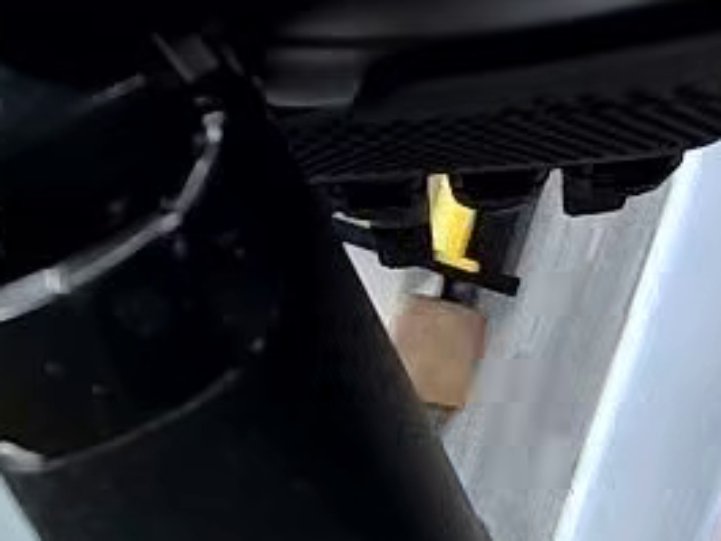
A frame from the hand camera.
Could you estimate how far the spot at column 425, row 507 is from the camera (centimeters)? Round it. The spot at column 425, row 507 sits about 7 centimeters away.
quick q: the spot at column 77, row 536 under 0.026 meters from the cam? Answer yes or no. no
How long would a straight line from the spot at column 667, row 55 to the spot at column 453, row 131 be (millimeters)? Around 21 millimeters, point to point.
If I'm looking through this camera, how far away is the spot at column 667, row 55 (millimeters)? Maybe 67 millimeters.
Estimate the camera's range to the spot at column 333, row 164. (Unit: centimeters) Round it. Estimated at 9 centimeters.
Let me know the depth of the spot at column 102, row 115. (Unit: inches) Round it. About 2 inches.
